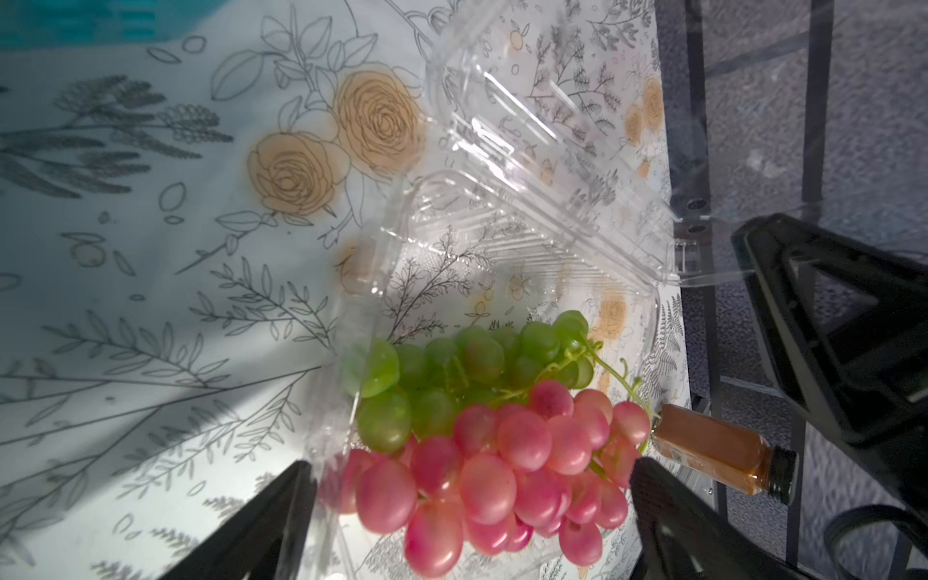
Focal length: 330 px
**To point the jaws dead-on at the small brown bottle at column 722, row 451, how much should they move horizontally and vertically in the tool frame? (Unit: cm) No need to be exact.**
right by 23 centimeters, down by 17 centimeters

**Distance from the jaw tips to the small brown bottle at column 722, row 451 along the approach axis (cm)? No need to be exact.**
14 centimeters

